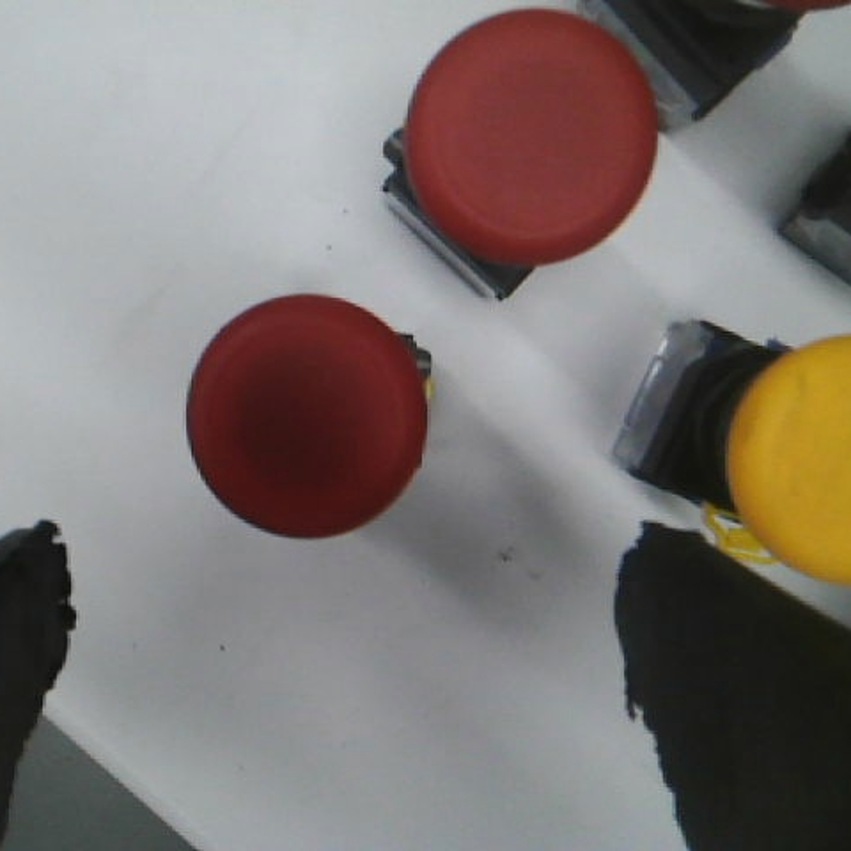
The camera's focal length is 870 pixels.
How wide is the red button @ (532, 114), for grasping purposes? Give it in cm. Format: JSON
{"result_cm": 3.8}
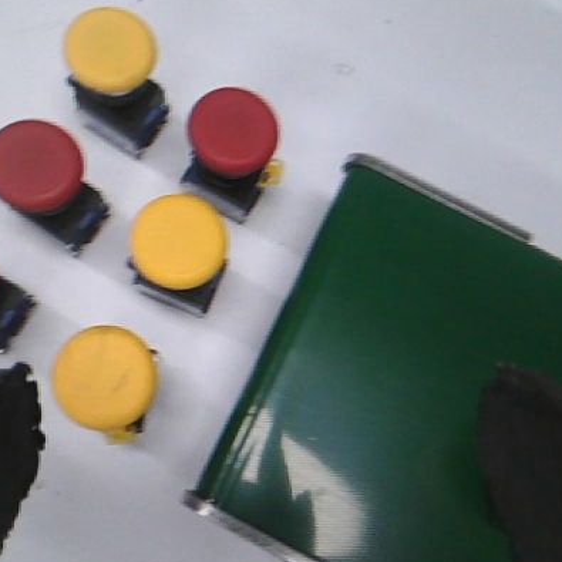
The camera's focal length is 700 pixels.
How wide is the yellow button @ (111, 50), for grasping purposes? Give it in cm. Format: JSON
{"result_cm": 3.7}
